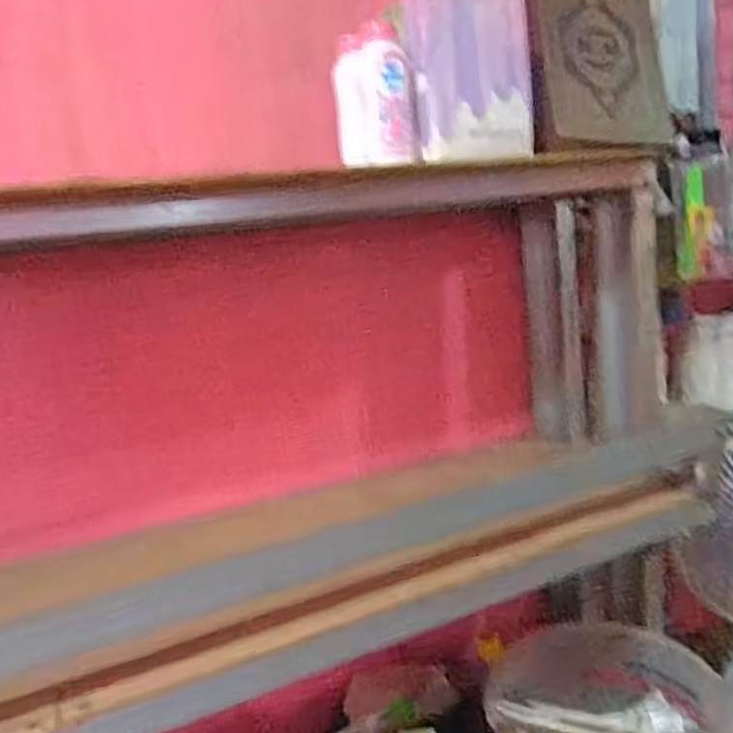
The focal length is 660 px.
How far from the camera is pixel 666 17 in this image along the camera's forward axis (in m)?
0.886

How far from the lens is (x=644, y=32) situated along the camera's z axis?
0.735 meters

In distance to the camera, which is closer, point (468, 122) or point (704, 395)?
point (468, 122)

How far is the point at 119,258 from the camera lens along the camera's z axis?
797mm

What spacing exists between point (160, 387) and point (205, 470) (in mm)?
127

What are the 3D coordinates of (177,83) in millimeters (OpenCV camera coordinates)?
(-214, -319, 743)

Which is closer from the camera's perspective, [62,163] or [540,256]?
[62,163]

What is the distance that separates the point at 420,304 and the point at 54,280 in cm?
46.4

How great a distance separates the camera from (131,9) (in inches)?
27.84

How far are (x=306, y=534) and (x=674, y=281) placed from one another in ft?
1.973

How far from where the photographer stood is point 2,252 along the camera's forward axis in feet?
2.399

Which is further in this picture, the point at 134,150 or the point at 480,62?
the point at 134,150

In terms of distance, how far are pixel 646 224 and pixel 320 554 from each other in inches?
22.42

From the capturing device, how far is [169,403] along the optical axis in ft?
2.814

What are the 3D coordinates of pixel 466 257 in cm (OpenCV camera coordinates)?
(13.2, -14.5, 88.6)

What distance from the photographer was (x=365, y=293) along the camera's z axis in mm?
897

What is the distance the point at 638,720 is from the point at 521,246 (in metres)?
0.604

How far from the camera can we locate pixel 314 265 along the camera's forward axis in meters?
0.870

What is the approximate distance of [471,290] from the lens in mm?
902

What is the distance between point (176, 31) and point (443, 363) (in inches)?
20.71

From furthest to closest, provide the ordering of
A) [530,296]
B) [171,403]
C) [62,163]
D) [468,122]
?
1. [530,296]
2. [171,403]
3. [62,163]
4. [468,122]

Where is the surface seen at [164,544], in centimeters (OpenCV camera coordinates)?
(-25.6, 22.4, 82.2)

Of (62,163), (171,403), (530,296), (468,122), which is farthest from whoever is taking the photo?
(530,296)
